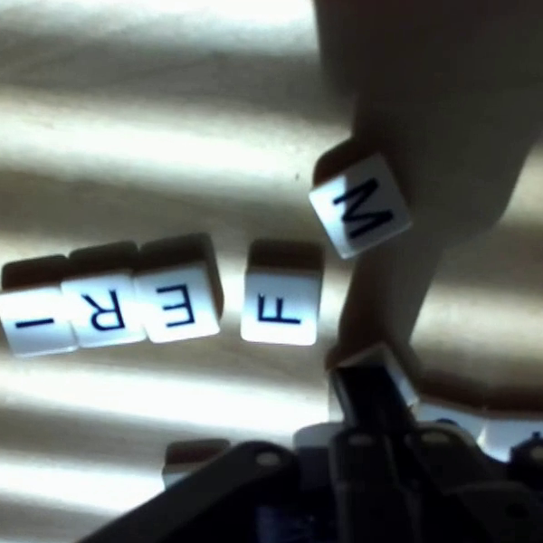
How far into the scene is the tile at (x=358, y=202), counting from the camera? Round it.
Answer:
15 centimeters
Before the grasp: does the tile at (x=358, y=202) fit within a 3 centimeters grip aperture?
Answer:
Yes
